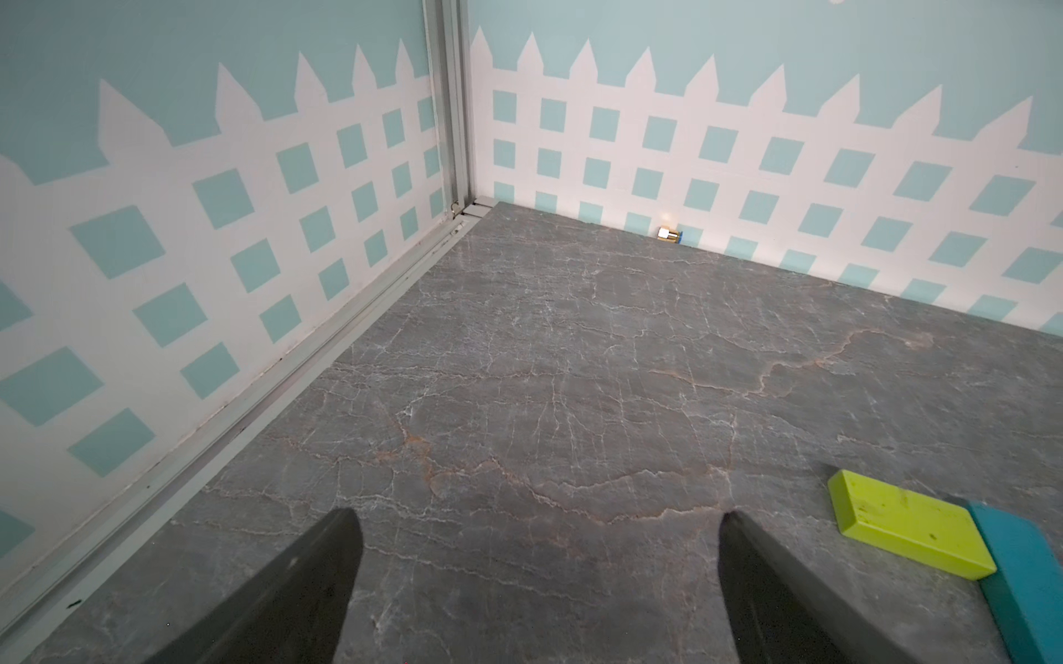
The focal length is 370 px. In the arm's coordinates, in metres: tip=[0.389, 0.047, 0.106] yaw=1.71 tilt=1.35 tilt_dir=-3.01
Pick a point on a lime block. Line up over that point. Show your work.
Lime block: at (909, 531)
Where the gripper would land: (520, 638)
Error right in the picture ≈ 0.193 m
Error up in the picture ≈ 0.040 m
Picture right, in the arm's axes = (cos(yaw), sin(yaw)) = (cos(1.71), sin(1.71)) = (-0.139, 0.990)
Picture up, in the arm's axes = (-sin(yaw), cos(yaw)) = (-0.990, -0.139)
Move = error right × picture right + error up × picture up = 0.193 × (-0.139, 0.990) + 0.040 × (-0.990, -0.139) = (-0.066, 0.186) m
Target = tip + move = (0.389, 0.047) + (-0.066, 0.186) = (0.323, 0.233) m
Length of the move = √((-0.066)² + 0.186²) = 0.197 m
Lined up before moving (within 0.02 m)? 0.197 ≥ 0.02, so no
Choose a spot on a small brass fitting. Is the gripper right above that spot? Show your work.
Small brass fitting: at (668, 234)
Where the gripper would land: (520, 638)
Error right in the picture ≈ 0.161 m
Error up in the picture ≈ 0.356 m
Picture right, in the arm's axes = (cos(yaw), sin(yaw)) = (cos(1.71), sin(1.71)) = (-0.139, 0.990)
Picture up, in the arm's axes = (-sin(yaw), cos(yaw)) = (-0.990, -0.139)
Move = error right × picture right + error up × picture up = 0.161 × (-0.139, 0.990) + 0.356 × (-0.990, -0.139) = (-0.375, 0.110) m
Target = tip + move = (0.389, 0.047) + (-0.375, 0.110) = (0.014, 0.157) m
Length of the move = √((-0.375)² + 0.110²) = 0.391 m
Lined up (within 0.02 m)? 0.391 ≥ 0.02, so no
